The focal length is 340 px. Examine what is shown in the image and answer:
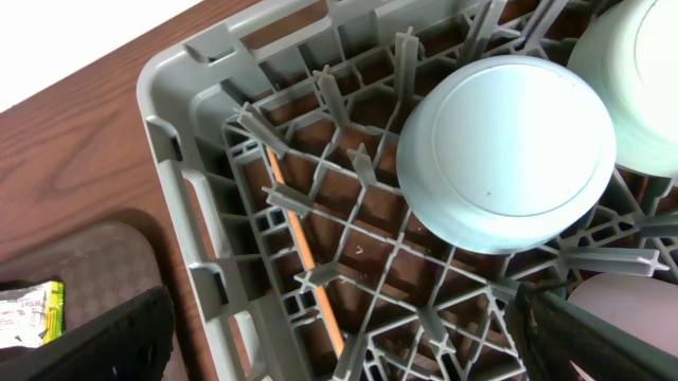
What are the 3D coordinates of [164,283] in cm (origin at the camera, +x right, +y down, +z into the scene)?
(-14.7, 8.1, 29.4)

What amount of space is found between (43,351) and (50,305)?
30.9 centimetres

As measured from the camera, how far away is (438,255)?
10.02 inches

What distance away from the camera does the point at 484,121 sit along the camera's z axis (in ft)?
0.588

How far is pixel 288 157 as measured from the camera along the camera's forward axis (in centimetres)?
29.1

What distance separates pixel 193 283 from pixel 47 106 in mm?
307

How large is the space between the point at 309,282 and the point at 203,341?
15.2cm

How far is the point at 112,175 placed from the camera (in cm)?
32.3

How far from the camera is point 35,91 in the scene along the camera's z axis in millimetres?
353

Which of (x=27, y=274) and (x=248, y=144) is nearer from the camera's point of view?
(x=248, y=144)

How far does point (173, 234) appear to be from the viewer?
30.2 cm

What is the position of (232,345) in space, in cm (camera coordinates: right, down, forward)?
(-5.5, 8.4, 18.3)

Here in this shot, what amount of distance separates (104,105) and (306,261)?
0.263 meters

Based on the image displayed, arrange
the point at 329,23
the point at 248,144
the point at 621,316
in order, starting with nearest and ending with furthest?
the point at 621,316 < the point at 329,23 < the point at 248,144

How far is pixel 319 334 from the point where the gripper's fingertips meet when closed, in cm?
18.4

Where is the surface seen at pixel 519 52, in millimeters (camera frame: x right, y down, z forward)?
(140, -105, 261)

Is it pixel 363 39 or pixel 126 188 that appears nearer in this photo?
pixel 363 39

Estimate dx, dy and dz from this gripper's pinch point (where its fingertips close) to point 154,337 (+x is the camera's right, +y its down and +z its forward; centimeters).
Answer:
(-4.8, 0.4, -0.4)

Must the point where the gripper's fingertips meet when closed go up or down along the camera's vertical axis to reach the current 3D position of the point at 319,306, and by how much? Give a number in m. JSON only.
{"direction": "down", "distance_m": 0.050}

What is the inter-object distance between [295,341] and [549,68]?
0.238m

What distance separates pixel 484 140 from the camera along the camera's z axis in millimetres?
178

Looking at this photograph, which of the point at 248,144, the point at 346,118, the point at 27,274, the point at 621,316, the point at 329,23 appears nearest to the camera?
the point at 621,316

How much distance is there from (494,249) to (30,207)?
0.413m

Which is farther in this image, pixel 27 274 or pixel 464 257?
pixel 27 274

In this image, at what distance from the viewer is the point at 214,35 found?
0.217 meters

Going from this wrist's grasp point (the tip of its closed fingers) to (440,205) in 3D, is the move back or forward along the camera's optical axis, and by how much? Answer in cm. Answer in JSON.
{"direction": "forward", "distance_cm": 8.9}

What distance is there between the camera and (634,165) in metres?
0.200
